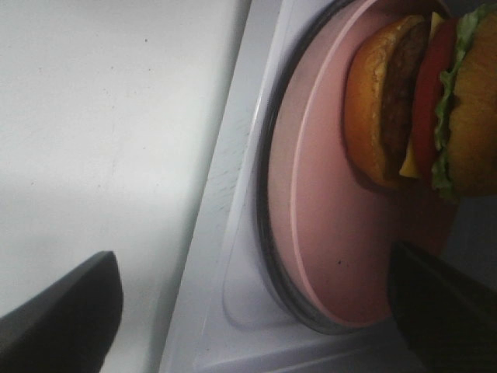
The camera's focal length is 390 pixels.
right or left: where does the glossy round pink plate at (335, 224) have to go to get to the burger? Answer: Right
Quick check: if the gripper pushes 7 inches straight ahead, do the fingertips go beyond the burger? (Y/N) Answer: Y
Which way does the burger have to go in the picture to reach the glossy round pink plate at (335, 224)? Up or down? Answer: Down
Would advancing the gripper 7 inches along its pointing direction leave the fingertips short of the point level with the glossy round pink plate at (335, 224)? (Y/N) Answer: N
